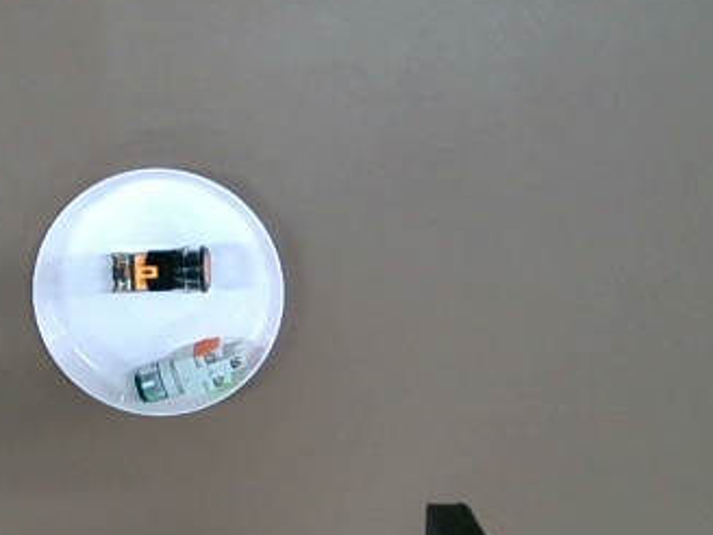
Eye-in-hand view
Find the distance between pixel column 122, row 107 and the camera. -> About 595 millimeters.
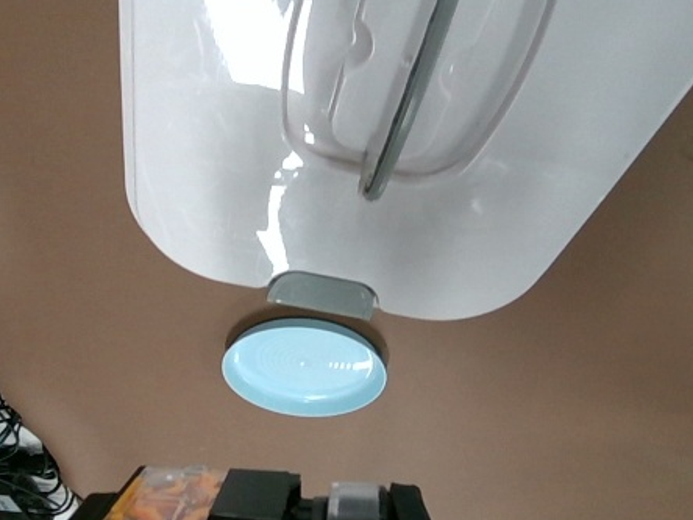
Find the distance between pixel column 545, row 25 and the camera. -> About 252 millimeters.
